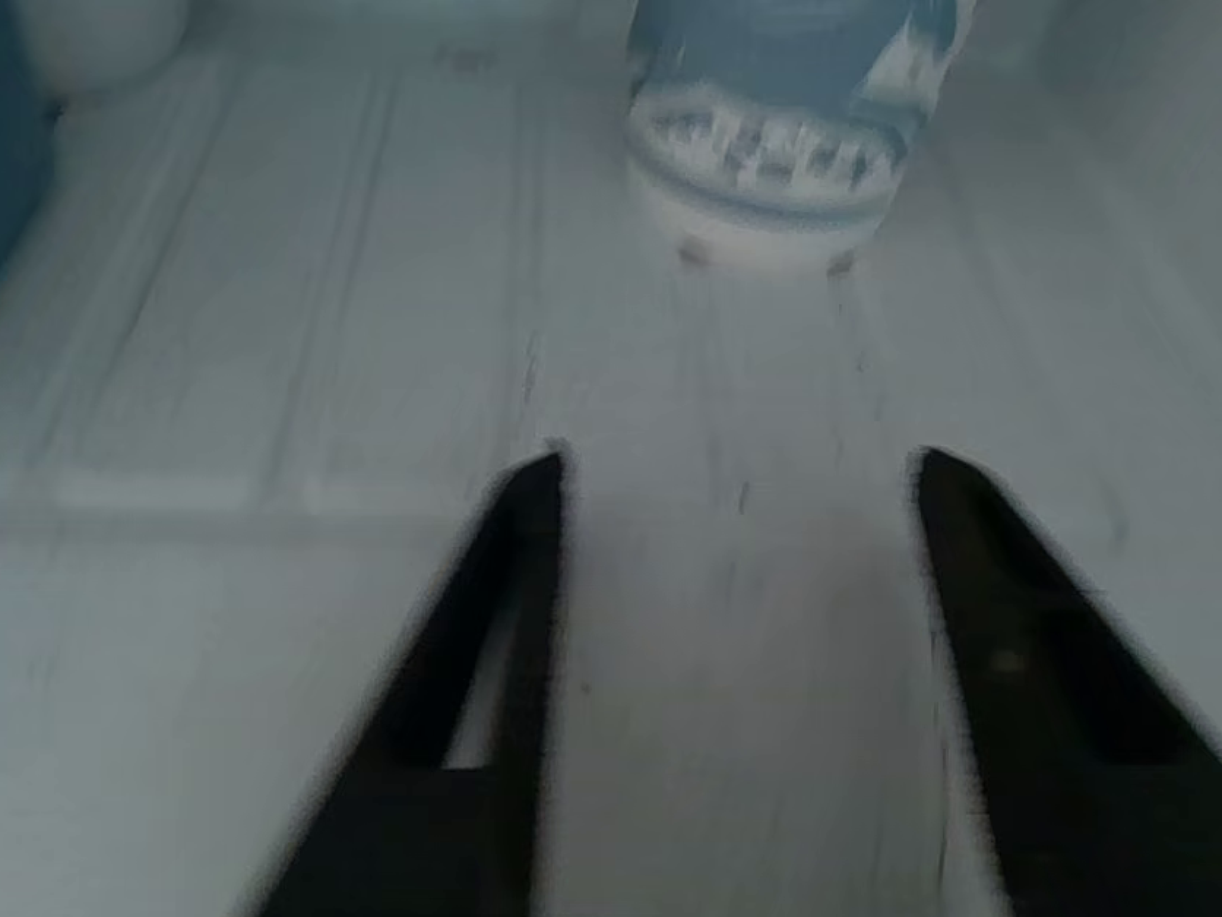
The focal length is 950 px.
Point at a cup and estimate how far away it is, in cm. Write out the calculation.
Location: (788, 132)
Edge pixels: (626, 134), (917, 134)
Apparent span = 917 - 626 = 291 px
Real span: about 5.2 cm
Distance from the camera = focal length * real span / apparent span = 950 * 5.2 / 291 = 17.0 cm
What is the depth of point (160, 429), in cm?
13.7
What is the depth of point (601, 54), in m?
0.222
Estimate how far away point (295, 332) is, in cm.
15.2
